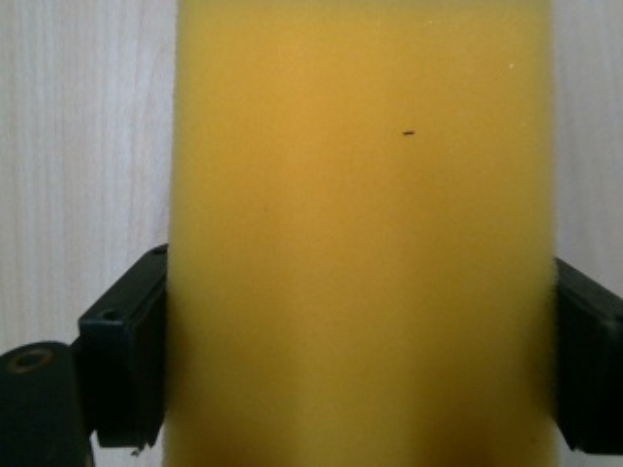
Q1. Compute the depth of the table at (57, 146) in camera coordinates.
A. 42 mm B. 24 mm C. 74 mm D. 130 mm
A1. D

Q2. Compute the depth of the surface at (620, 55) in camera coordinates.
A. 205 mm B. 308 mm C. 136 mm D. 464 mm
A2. C

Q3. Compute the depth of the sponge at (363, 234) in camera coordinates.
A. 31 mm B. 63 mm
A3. B

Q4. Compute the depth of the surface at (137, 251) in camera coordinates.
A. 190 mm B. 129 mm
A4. B

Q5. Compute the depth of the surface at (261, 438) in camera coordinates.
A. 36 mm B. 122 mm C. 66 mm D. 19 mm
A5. C

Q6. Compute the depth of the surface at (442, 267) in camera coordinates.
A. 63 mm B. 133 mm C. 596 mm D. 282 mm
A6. A

